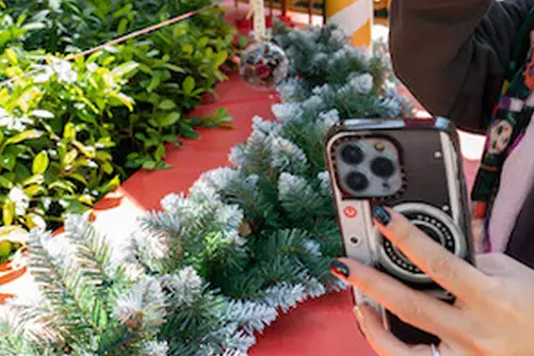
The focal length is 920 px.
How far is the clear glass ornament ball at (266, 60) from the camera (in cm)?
299.2
